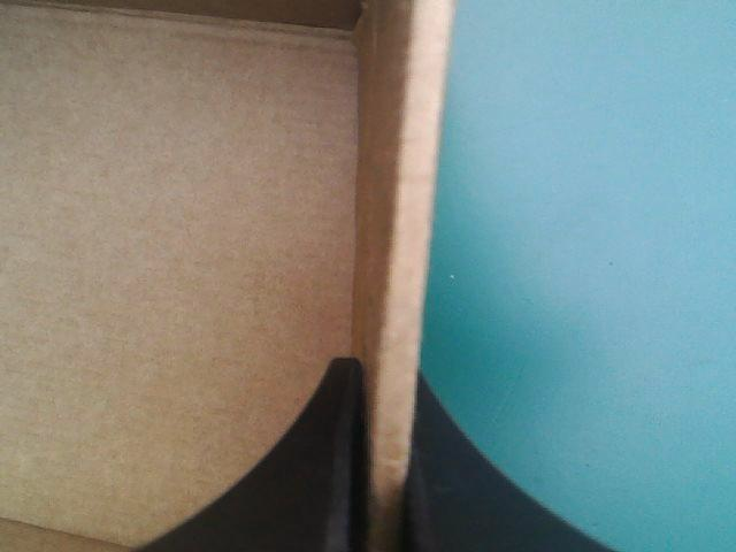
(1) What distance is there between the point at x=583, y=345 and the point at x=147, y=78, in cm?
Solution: around 15.5 cm
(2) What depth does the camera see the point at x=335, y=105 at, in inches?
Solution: around 6.6 in
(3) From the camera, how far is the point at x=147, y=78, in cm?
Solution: around 17.0 cm
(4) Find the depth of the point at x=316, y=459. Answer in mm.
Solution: around 80 mm
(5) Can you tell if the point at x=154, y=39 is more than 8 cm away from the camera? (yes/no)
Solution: yes
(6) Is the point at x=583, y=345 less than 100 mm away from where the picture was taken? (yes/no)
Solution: no
